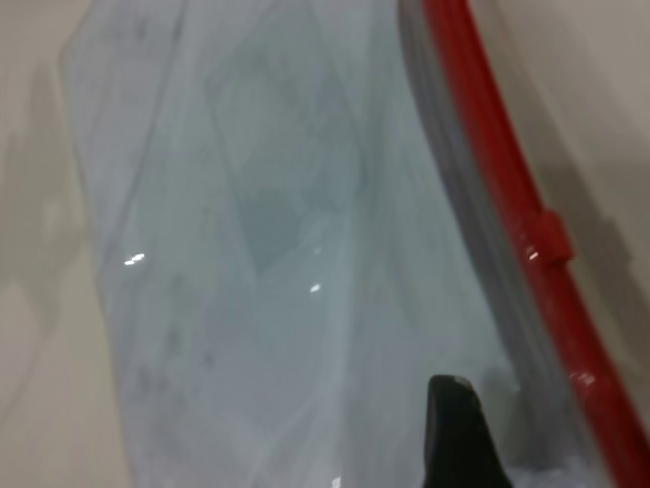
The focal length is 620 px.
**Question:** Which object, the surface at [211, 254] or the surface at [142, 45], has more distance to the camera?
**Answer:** The surface at [142, 45]

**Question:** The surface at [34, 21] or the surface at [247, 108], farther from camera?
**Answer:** The surface at [34, 21]

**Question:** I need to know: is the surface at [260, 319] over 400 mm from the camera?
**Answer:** No

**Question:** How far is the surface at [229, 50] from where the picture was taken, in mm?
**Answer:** Approx. 264 mm

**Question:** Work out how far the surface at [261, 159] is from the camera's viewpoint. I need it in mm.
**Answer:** Approx. 240 mm

